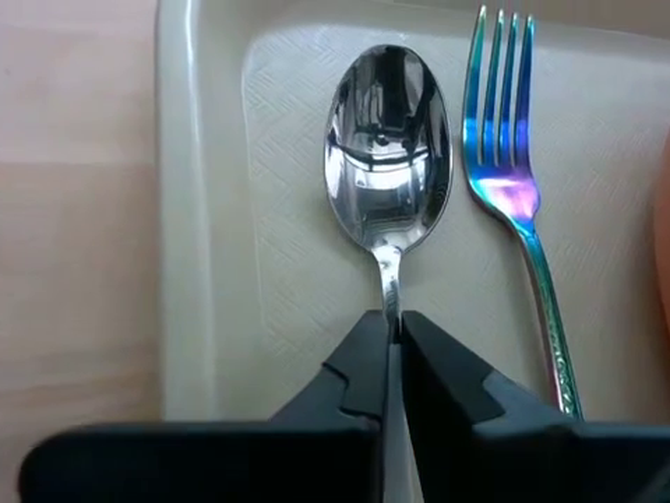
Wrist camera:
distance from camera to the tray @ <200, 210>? Approximately 102 millimeters.
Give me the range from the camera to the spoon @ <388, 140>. Approximately 117 millimeters.
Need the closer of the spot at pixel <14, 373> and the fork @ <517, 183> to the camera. The spot at pixel <14, 373>.
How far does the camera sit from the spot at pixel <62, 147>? Approximately 119 millimeters.
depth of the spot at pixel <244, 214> Approximately 115 millimeters.
